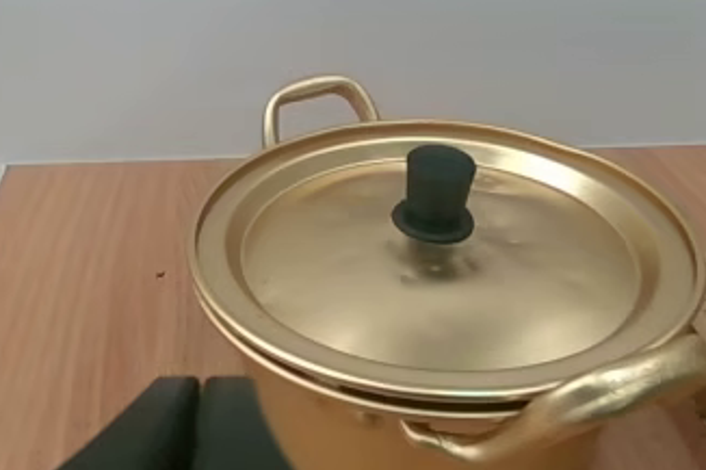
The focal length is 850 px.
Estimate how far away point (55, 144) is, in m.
0.497
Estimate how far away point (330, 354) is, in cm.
24.3
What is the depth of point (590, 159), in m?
0.333
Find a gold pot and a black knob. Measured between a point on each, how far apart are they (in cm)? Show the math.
Gold pot: pixel (445, 334), depth ≈ 24.6 cm
Black knob: pixel (434, 189), depth ≈ 27.4 cm
Difference in the image plane ≈ 4.3 cm
Depth difference = 27.4 − 24.6 = 2.8 cm
Distance = √(difference in the image plane² + depth difference²) = √(4.3² + 2.8²) = 5.1 cm
